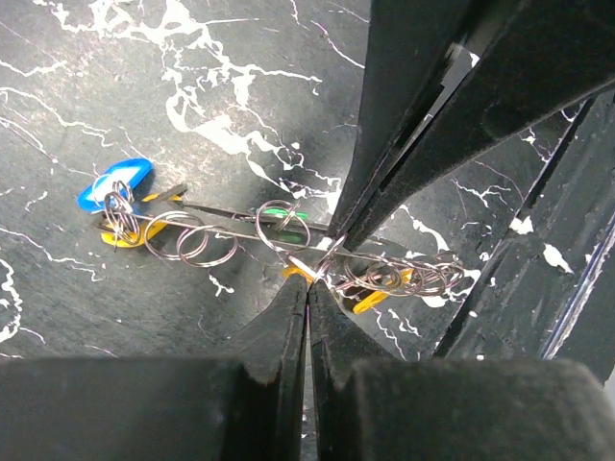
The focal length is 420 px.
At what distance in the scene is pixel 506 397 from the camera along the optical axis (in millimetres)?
31

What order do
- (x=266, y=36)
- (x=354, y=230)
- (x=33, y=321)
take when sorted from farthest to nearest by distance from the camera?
(x=266, y=36), (x=33, y=321), (x=354, y=230)

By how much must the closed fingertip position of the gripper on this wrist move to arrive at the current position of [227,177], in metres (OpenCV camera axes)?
(-0.045, -0.049, 0.085)

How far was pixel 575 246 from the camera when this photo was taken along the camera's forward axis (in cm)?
29.1

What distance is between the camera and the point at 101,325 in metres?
0.215

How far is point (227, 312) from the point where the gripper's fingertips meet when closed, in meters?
0.096

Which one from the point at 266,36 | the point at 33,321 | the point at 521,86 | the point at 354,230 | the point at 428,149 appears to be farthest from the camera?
the point at 266,36

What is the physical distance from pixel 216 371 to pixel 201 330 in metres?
0.205

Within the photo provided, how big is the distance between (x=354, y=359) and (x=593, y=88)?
0.062 m

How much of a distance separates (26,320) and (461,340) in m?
0.249

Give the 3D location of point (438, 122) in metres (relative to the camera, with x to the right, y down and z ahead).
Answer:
(0.030, -0.025, 0.095)

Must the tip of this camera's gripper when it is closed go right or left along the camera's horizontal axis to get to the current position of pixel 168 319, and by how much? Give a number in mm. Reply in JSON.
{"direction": "left", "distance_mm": 74}

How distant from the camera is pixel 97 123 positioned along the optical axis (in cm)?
22.0

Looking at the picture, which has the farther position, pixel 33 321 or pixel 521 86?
pixel 33 321

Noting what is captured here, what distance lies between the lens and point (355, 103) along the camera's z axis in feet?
0.836

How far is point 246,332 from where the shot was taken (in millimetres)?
92

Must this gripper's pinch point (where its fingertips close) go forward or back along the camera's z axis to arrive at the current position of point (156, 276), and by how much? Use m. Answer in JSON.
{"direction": "forward", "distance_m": 0.073}

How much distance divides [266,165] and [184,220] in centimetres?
5.6

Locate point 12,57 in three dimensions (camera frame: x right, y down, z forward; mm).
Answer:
(-150, -88, 212)

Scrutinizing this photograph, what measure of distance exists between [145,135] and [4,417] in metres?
0.215

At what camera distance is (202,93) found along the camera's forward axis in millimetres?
234

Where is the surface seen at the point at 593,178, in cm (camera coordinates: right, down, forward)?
(21.0, -3.8, 29.9)

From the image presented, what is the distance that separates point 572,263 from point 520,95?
26.3 cm

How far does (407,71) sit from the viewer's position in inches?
3.49

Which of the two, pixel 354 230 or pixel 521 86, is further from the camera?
pixel 354 230

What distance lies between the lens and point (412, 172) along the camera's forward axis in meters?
0.109
